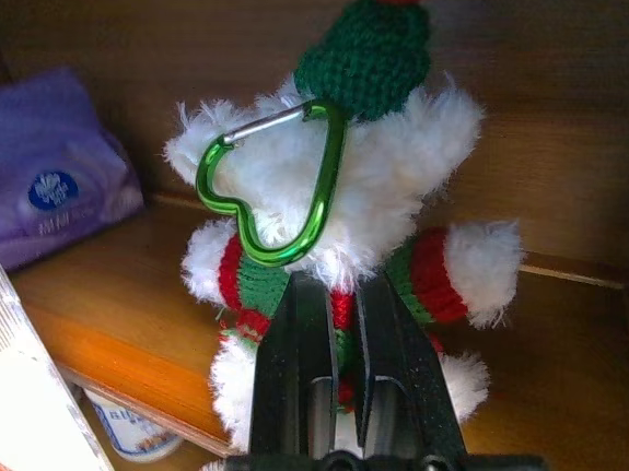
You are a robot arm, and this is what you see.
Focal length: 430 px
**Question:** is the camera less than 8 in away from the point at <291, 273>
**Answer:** yes

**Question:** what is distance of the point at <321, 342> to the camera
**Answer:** The point at <321, 342> sits 7.7 cm from the camera.

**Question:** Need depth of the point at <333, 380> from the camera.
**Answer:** From where the picture was taken, the point at <333, 380> is about 7.2 cm away.

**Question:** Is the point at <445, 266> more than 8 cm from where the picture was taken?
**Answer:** yes

